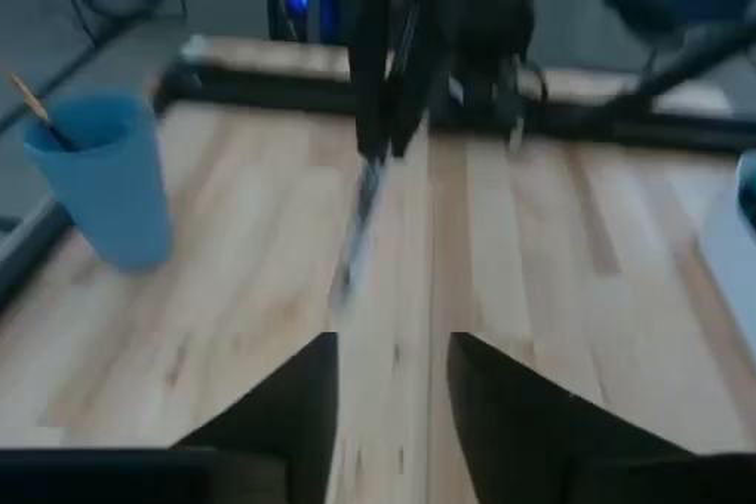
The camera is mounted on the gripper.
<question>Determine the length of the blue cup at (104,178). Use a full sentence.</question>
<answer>The actual length of the blue cup at (104,178) is close to 12.7 cm.</answer>
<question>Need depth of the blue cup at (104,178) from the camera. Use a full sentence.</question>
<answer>From the look of it, the blue cup at (104,178) is 31.6 cm from the camera.</answer>
